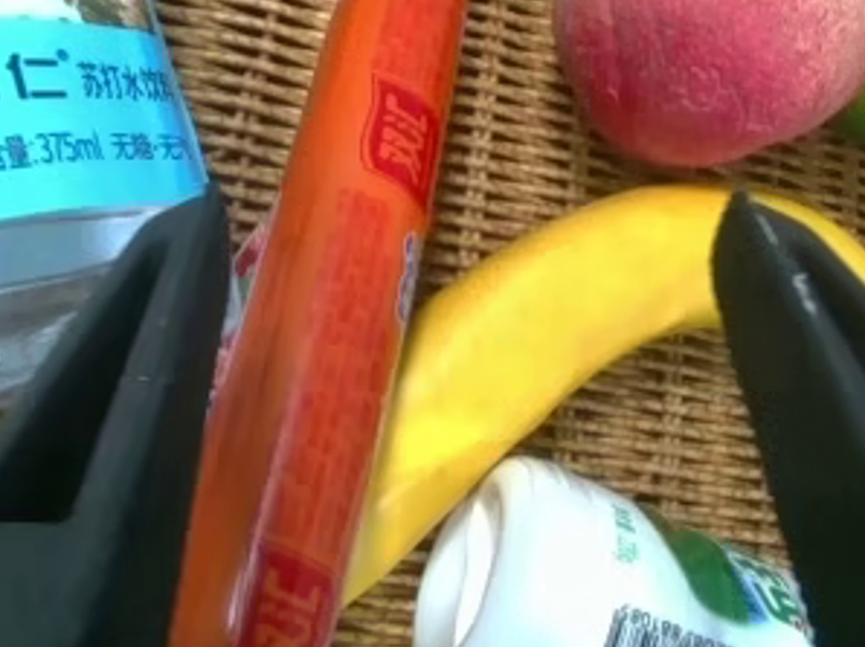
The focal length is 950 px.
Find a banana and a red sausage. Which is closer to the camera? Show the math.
Banana: at (608, 335), depth ≈ 19.5 cm
Red sausage: at (346, 323), depth ≈ 15.9 cm
Depths: 15.9 < 19.5
Closer to the camera: red sausage
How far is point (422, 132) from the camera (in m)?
0.183
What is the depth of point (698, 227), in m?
0.203
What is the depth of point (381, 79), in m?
0.182
